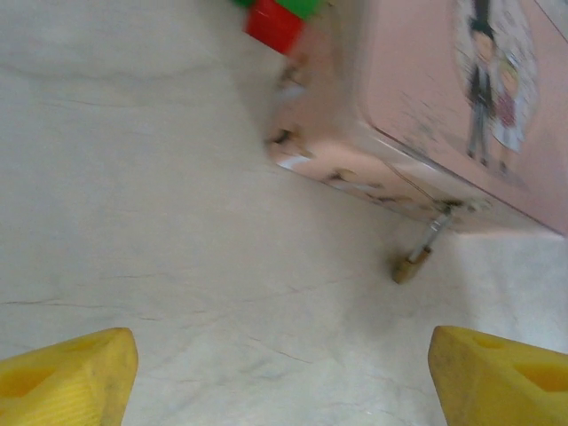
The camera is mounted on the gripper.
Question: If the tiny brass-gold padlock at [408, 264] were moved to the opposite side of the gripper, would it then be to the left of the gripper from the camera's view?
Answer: Yes

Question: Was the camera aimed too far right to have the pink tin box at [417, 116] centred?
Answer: No

